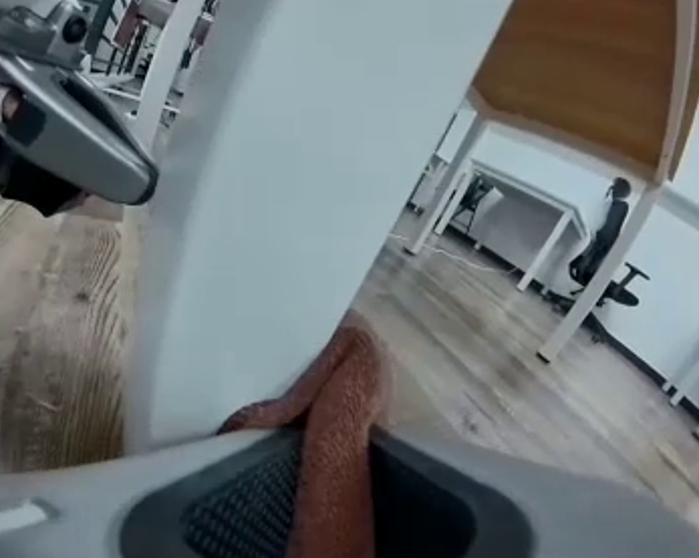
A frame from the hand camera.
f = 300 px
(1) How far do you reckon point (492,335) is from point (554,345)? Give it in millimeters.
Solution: 243 mm
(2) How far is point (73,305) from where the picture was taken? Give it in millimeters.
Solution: 262 mm
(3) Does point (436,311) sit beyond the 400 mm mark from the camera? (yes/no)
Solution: yes
